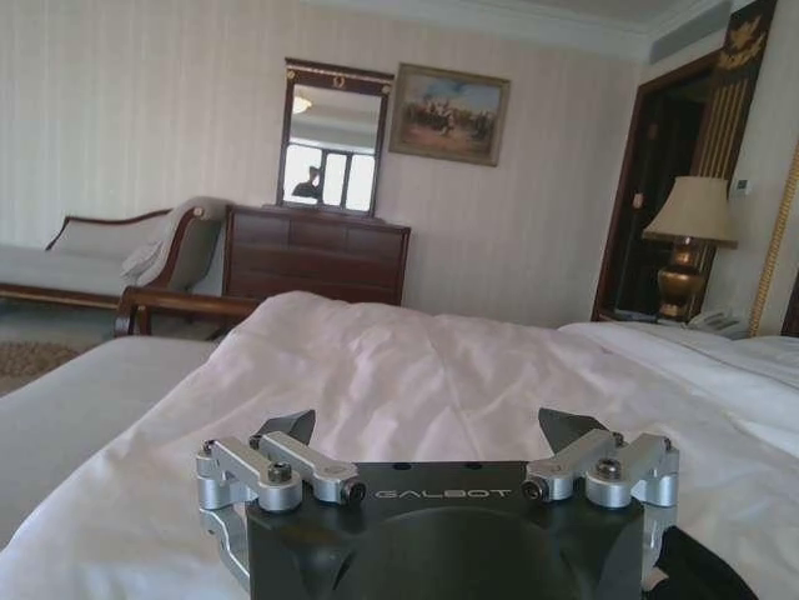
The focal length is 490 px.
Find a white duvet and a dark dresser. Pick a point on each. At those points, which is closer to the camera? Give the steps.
White duvet: pixel (401, 384), depth ≈ 92.9 cm
Dark dresser: pixel (340, 256), depth ≈ 311.9 cm
Depths: 92.9 < 311.9
Closer to the camera: white duvet
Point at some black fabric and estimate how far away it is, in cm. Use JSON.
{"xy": [700, 575], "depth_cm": 47.9}
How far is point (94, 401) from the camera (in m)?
1.074
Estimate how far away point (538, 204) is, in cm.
365.1
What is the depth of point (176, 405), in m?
0.681
